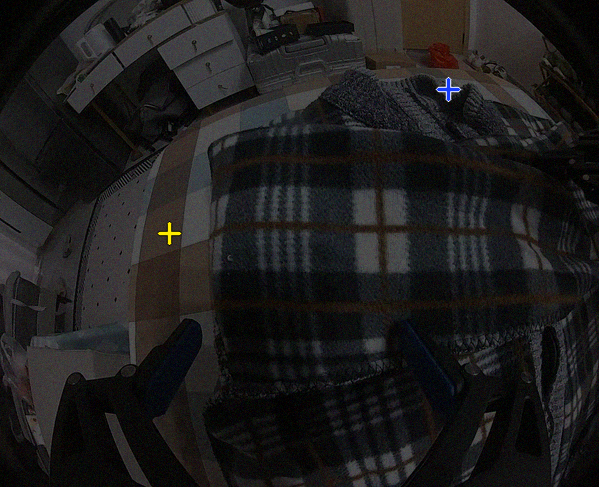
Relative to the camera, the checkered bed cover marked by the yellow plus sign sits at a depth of 0.192 m.
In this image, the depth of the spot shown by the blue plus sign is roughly 0.152 m.
